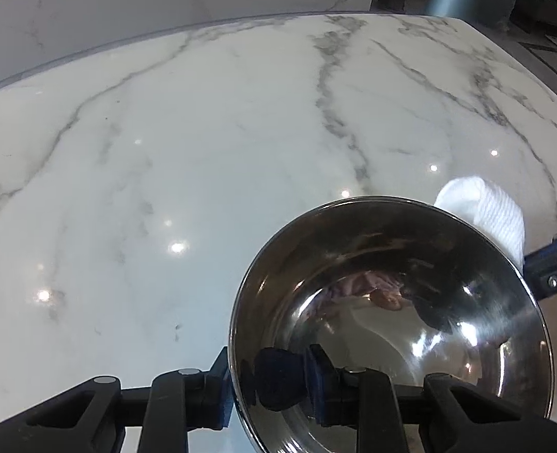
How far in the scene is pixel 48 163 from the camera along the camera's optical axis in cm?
25.5

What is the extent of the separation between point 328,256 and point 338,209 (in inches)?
0.84

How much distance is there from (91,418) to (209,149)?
9.00 inches

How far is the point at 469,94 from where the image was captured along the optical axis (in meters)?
0.378

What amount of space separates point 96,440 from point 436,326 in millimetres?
154

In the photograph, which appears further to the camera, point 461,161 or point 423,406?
point 461,161

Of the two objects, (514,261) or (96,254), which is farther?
(96,254)

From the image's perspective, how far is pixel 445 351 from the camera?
0.541 ft

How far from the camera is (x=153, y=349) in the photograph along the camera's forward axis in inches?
7.23

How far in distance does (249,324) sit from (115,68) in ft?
1.049

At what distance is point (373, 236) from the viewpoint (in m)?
0.166

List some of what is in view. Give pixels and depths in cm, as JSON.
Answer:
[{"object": "held bowl", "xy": [391, 328], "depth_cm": 17.3}]

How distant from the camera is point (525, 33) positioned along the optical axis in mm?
1914

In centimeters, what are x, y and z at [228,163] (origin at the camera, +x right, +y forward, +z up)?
(-3.5, 26.7, 4.5)

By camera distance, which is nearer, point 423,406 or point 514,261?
point 423,406

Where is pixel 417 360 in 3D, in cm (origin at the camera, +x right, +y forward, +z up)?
(6.8, 16.9, -6.3)

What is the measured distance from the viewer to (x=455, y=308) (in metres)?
0.163

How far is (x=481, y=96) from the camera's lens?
0.381 metres
